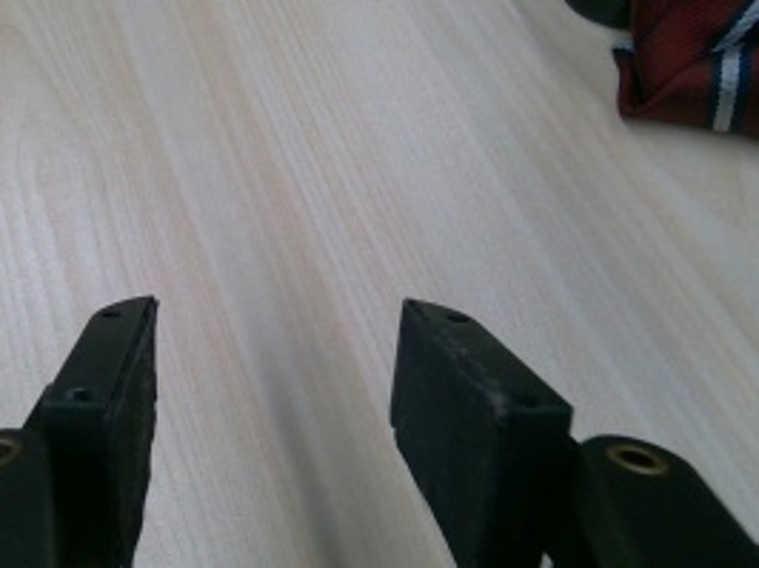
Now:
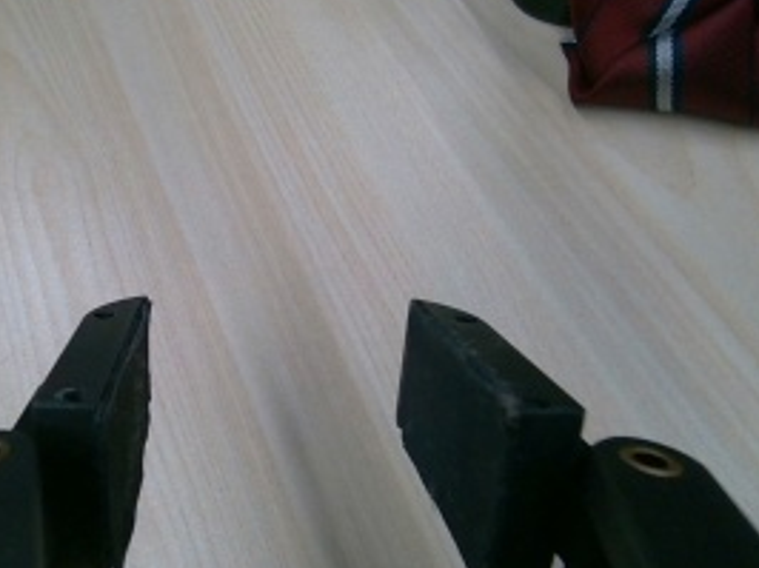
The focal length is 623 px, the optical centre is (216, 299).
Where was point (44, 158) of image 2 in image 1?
[48, 143]
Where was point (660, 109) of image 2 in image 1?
[716, 130]
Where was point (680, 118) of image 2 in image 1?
[736, 140]
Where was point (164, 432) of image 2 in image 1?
[171, 450]
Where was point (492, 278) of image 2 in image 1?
[524, 303]
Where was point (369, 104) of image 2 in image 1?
[403, 104]
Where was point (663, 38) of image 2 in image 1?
[730, 54]
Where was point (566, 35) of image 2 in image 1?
[618, 40]
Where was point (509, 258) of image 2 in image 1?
[544, 283]
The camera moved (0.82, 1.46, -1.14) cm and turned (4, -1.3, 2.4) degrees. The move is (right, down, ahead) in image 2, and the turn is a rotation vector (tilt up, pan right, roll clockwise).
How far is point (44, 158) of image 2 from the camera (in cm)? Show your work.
Same point in image 1: (48, 143)
Lens distortion: small
With the camera's turn undone = (48, 143) rotated by (-4, 1.3, -2.4) degrees = (60, 196)
Disparity in y = 196 - 158 = 38 px
Pixels from centre = 196 - 299 = -103 px
Depth = (focal length * move down - pixels from centre * move ahead) / disparity = (623 * 1.46 - (-103) * (-1.14)) / 38 = (909.58 - 117.42) / 38 = 792.16 / 38 = 20.8 cm
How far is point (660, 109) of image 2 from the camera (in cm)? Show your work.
Same point in image 1: (716, 130)
Lens distortion: small
With the camera's turn undone = (716, 130) rotated by (-4, 1.3, -2.4) degrees = (724, 152)
Disparity in x = 724 - 660 = 64 px
Pixels from centre = 724 - 216 = 508 px
Depth = (focal length * move right - pixels from centre * move ahead) / disparity = (623 * 0.82 - 508 * (-1.14)) / 64 = (510.86 - (-579.12)) / 64 = 1089.98 / 64 = 17.0 cm
